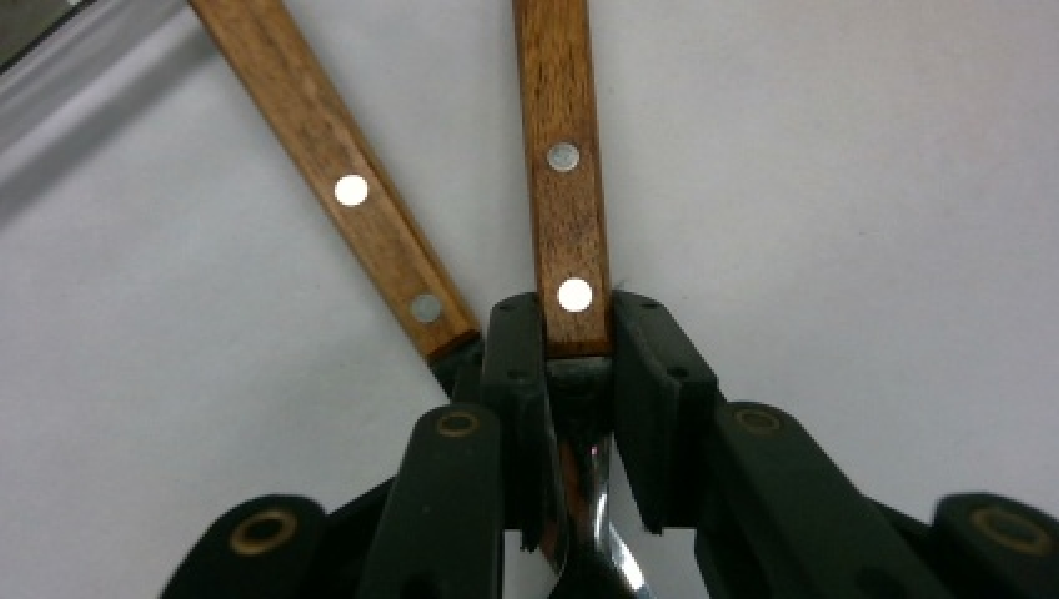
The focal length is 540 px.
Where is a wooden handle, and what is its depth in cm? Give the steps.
Location: (251, 26)
Edge pixels: (310, 183), (365, 148)
Size in the image = sqrt((365 - 310)^2 + (183 - 148)^2) = 65 px
Actual size: about 1.3 cm
Depth = focal length * actual size / size in the image = 540 * 1.3 / 65 = 10.8 cm
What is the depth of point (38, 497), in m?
0.109
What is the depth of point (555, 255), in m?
0.088
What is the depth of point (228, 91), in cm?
11.9
